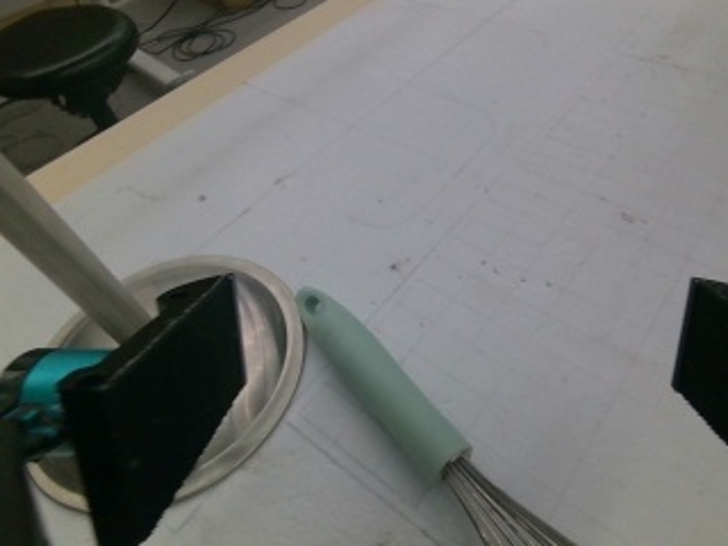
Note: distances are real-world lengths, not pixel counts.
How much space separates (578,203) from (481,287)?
0.09m

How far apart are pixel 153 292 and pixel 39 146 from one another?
166.4 cm

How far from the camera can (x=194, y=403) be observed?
3.20 inches

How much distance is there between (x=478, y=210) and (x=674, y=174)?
13.2 cm

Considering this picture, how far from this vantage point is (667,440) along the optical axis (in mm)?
206

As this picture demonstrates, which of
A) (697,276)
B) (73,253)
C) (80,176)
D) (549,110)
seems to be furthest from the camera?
(80,176)

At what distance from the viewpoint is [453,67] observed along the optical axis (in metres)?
0.42

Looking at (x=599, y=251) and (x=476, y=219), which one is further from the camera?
(x=476, y=219)

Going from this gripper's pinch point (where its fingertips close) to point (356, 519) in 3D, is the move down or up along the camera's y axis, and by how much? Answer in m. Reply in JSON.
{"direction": "down", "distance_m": 0.097}

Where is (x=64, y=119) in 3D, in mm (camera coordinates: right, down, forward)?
(-990, -511, 1732)

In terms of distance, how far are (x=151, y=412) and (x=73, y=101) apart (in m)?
1.21

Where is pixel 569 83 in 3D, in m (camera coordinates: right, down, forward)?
(0.167, -0.154, 0.386)

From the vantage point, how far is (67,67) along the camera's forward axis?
3.268ft

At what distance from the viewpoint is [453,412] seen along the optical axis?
0.23 meters

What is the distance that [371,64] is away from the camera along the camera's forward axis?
444 millimetres

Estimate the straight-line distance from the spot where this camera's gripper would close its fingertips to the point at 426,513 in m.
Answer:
0.13

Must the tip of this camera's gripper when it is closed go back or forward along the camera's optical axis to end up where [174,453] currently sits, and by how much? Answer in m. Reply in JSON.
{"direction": "back", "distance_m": 0.037}

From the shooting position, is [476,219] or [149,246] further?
[149,246]

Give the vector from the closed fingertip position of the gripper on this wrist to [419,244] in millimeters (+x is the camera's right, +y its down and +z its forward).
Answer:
(14, -25, 189)

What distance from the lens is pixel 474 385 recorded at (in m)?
0.24

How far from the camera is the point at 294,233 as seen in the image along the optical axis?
32.3cm

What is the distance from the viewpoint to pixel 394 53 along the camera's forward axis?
0.45 metres

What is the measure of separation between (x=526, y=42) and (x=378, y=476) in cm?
39.7

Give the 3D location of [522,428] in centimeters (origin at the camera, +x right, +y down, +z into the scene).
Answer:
(7.3, 7.1, 22.0)

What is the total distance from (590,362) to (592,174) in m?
0.14

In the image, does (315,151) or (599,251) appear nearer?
(599,251)

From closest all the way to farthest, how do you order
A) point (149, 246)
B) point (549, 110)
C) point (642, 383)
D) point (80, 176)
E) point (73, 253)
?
1. point (73, 253)
2. point (642, 383)
3. point (149, 246)
4. point (549, 110)
5. point (80, 176)
